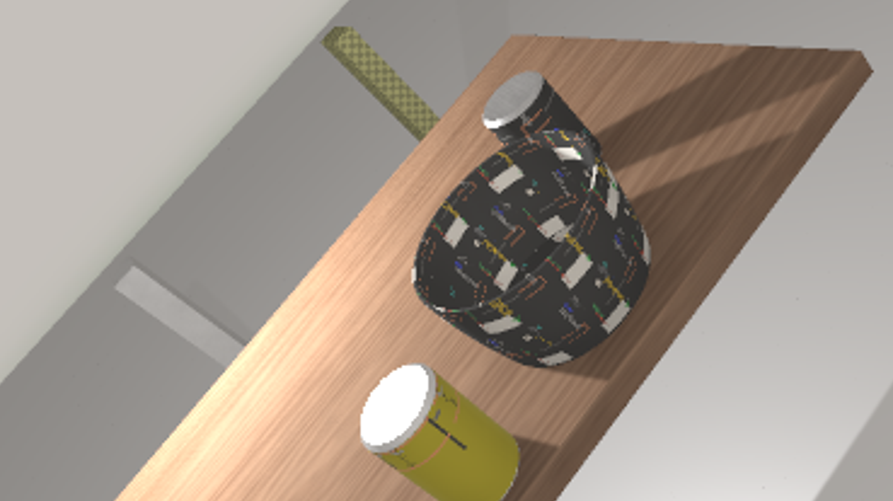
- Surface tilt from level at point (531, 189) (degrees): 82
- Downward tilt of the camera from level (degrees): 29
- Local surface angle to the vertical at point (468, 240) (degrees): 7
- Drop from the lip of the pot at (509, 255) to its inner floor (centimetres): 10.2
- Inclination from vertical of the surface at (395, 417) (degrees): 89
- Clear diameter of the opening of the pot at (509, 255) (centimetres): 18.8
